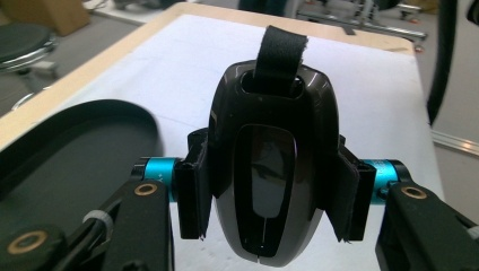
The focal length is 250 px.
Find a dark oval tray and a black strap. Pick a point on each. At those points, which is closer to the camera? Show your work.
Dark oval tray: at (67, 164), depth ≈ 28.4 cm
Black strap: at (284, 44), depth ≈ 7.1 cm
Compare the depths: 7.1 < 28.4
Closer: black strap
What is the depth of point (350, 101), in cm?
37.3
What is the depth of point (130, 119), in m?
0.329
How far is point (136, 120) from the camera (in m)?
0.326
